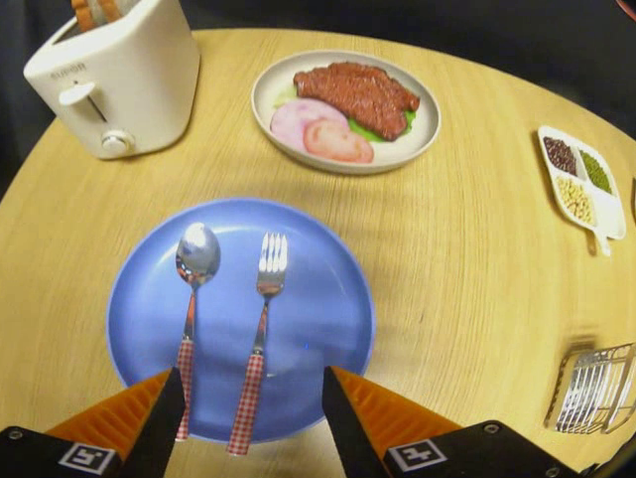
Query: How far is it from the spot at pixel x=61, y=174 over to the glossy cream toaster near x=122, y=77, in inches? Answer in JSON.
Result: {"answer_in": 7.7}
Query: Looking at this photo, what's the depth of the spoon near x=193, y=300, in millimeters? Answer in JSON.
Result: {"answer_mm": 242}
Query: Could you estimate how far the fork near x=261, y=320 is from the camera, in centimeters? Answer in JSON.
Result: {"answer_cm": 24.3}
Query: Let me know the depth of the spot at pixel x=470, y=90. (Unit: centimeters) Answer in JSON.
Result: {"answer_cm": 38.6}
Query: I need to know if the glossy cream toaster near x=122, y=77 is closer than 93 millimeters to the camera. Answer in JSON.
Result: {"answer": false}
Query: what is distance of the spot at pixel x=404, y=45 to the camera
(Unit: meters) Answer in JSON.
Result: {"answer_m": 0.439}
